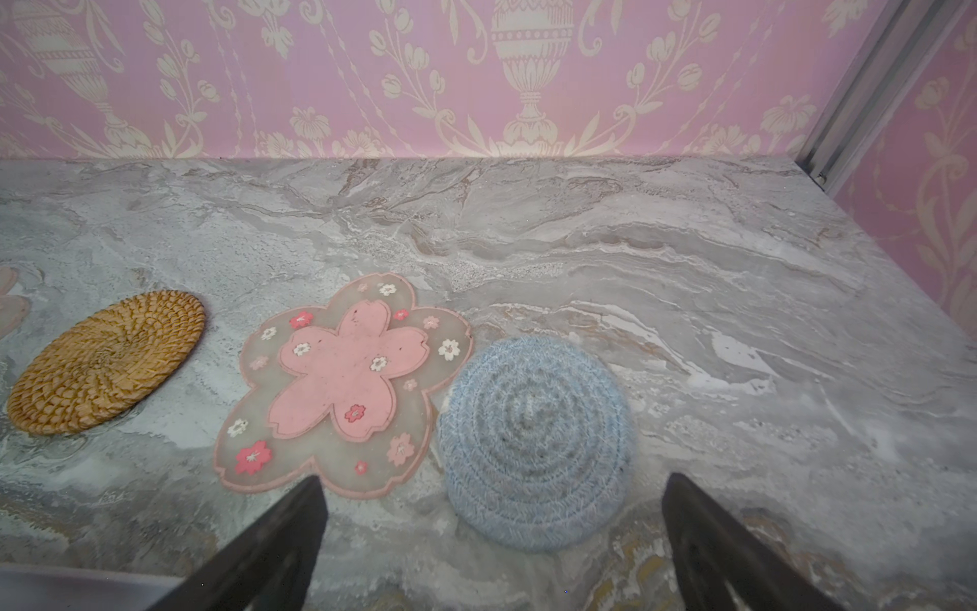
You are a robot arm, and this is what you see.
(1) Measured horizontally, which side edge of the photo is a shorter distance from the rattan disc: left or right?
Solution: left
(2) If the rattan disc were pushed sideways toward the image's middle, would it go left or right?
Solution: right
